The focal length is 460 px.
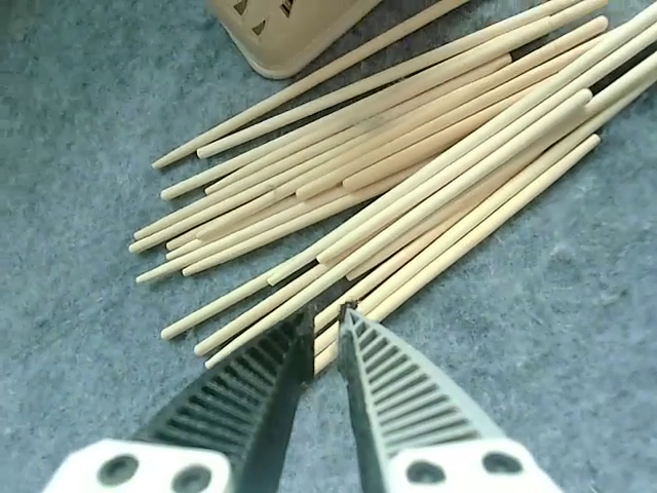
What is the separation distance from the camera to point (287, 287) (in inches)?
8.16

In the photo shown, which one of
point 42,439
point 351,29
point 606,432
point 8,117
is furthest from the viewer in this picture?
point 8,117

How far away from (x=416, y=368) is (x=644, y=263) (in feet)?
0.397

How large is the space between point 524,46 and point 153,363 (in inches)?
8.74

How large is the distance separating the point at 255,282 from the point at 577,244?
135 mm

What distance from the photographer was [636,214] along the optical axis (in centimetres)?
17.2

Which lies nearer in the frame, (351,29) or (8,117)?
(351,29)

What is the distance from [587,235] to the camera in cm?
17.7

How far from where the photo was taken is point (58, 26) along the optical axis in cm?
28.3

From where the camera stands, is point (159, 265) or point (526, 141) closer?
point (526, 141)

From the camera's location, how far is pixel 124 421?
23.1cm

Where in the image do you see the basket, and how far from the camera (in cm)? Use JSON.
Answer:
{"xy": [288, 40], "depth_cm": 20.9}

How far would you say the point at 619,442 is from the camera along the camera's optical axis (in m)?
0.165

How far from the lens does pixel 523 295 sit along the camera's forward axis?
7.13 inches

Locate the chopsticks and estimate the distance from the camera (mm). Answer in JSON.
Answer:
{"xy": [410, 175], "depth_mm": 199}

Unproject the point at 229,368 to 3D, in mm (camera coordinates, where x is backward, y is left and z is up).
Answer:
(-103, 22, -27)

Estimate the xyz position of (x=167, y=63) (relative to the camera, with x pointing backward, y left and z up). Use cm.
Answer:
(-25.2, 8.6, 9.9)

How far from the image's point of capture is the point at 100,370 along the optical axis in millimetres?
240

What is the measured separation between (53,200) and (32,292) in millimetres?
53
